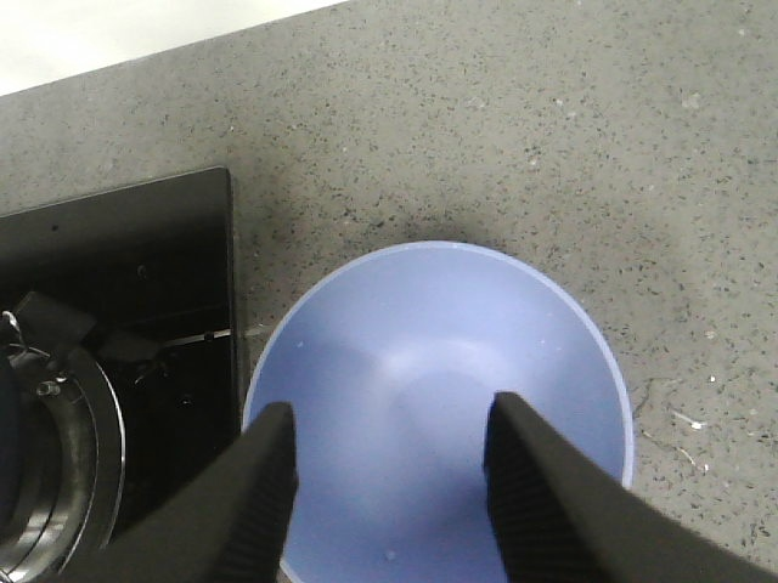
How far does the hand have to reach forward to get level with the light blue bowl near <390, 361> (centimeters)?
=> 17.1 centimeters in the pointing direction.
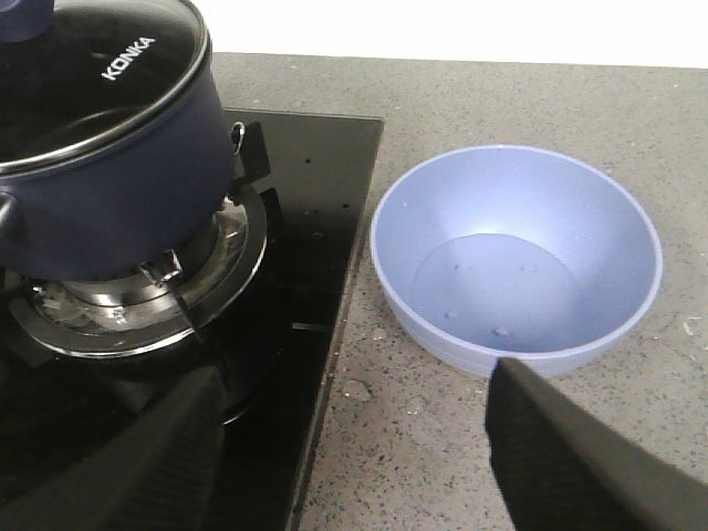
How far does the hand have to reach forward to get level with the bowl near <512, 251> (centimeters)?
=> 24.0 centimeters in the pointing direction.
